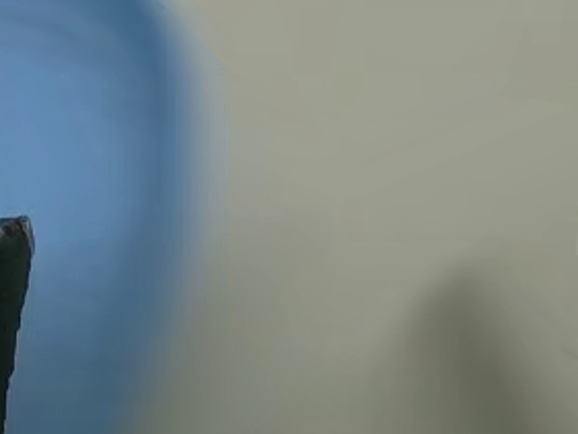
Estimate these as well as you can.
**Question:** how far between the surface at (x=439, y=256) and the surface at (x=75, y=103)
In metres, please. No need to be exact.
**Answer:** 0.09 m

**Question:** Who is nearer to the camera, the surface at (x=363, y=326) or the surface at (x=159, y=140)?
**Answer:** The surface at (x=363, y=326)

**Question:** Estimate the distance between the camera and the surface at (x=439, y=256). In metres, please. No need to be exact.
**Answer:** 0.13 m

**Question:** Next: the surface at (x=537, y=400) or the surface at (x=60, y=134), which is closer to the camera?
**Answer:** The surface at (x=537, y=400)

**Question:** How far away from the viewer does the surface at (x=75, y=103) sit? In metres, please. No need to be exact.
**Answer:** 0.17 m

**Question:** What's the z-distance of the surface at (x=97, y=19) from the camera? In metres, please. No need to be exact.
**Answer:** 0.19 m

